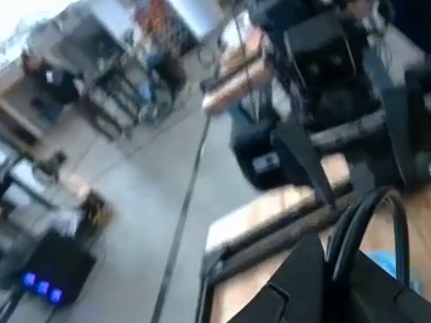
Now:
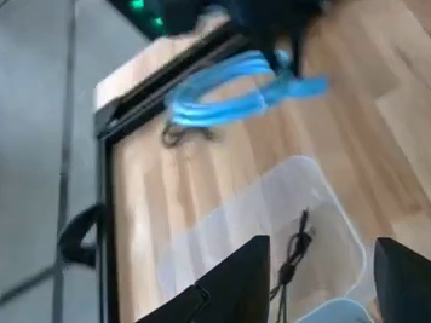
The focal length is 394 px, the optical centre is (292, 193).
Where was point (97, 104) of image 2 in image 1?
[207, 244]
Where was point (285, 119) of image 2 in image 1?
hidden
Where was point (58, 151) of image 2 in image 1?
[162, 268]
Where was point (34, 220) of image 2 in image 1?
out of view
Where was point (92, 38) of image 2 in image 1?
[211, 172]
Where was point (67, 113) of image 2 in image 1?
[177, 234]
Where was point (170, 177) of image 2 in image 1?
out of view
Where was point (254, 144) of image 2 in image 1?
hidden
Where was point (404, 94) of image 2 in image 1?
out of view
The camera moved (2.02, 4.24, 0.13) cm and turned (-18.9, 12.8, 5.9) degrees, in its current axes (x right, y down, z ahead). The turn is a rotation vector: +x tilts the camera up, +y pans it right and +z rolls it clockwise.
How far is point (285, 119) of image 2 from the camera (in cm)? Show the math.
Match in image 1: hidden, so can't triangulate
Depth ≈ 50.7 cm
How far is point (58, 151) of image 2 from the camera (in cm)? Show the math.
Match in image 1: (162, 268)
Lens distortion: small
Corrected for the turn = (162, 268) rotated by (18.9, -12.8, -5.9) degrees = (60, 156)
Parallax in y = 156 - 151 = 5 px, too small to triangulate
Depth ≈ 250.8 cm
